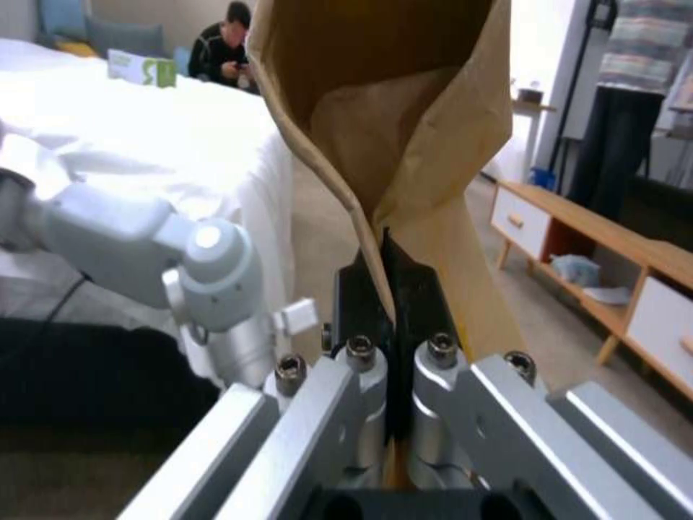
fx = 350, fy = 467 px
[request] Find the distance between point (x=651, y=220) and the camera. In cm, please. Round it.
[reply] approx. 155 centimeters
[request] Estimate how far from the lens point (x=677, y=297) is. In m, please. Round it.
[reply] approx. 1.16 meters
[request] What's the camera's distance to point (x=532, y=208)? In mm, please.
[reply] approx. 1844 millimeters
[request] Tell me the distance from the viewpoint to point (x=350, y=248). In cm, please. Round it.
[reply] approx. 198 centimeters
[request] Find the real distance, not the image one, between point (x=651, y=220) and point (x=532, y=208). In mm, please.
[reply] approx. 483 millimeters
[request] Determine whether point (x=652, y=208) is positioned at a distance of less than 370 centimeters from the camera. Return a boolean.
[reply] true
